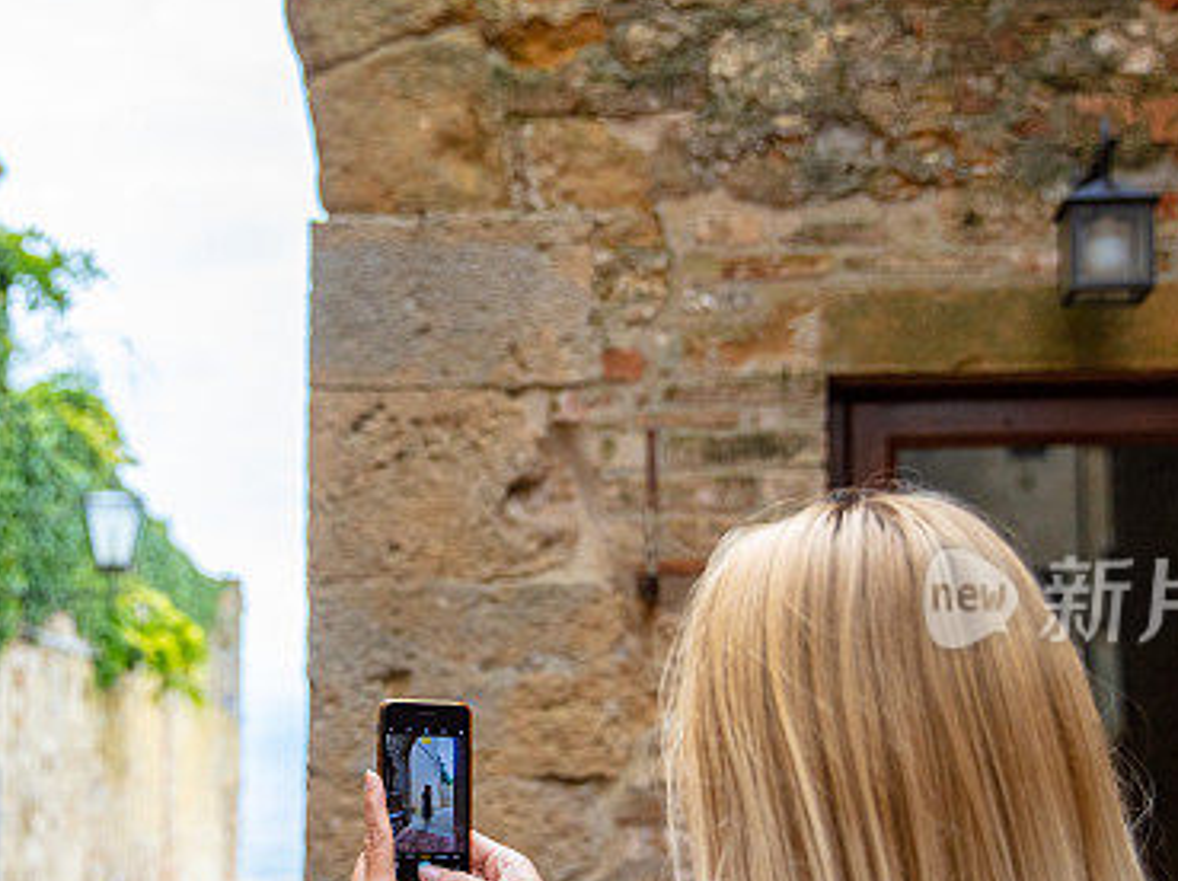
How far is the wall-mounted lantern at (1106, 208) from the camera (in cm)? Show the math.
Endpoints: (1107, 127), (1106, 302)
Real span ≈ 28.2 cm
Span in the image = √((1107 − 1106)² + (302 − 127)²) = 175 px
Focal length ≈ 1940 px
Depth = focal length × real span ÷ span in the image = 1940 × 28.2 ÷ 175 = 312.6 cm
